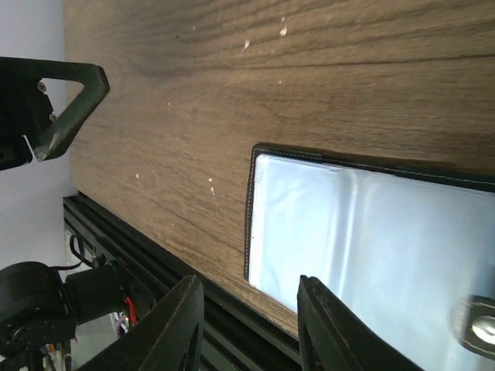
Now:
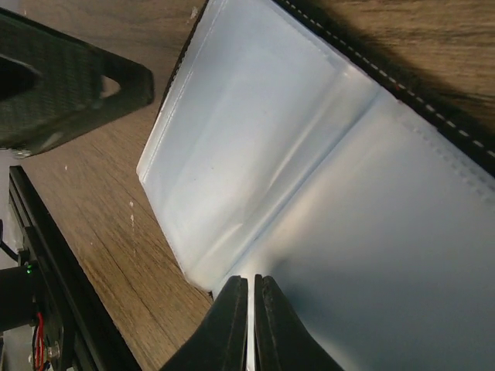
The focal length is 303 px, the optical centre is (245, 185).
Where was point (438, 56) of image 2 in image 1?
[392, 46]
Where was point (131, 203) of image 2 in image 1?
[210, 179]
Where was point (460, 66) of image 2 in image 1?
[402, 49]
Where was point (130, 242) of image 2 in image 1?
[212, 207]
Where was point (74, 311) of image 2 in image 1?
[160, 285]
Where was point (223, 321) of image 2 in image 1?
on the gripper
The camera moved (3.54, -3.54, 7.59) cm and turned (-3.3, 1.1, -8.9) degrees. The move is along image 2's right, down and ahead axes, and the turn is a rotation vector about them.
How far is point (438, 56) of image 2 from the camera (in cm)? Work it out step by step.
Same point in image 1: (392, 46)
Lens distortion: small
With the camera's turn undone = (392, 46) rotated by (3.3, -1.1, 8.9) degrees = (410, 51)
Shift in x = 410 - 438 = -28 px
Pixels from centre = 410 - 245 = 165 px
Depth = (focal length × move right - pixels from centre × move ahead) / shift = (303 × 3.54 - 165 × 7.59) / (-28) = (1072.62 - 1252.35) / (-28) = -179.73 / (-28) = 6.4 cm
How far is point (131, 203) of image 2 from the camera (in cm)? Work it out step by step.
Same point in image 1: (210, 179)
Lens distortion: small
With the camera's turn undone = (210, 179) rotated by (3.3, -1.1, 8.9) degrees = (207, 156)
Shift in x = 207 - 131 = 76 px
Pixels from centre = 207 - 245 = -38 px
Depth = (focal length × move right - pixels from centre × move ahead) / shift = (303 × 3.54 - (-38) × 7.59) / 76 = (1072.62 - (-288.42)) / 76 = 1361.04 / 76 = 17.9 cm
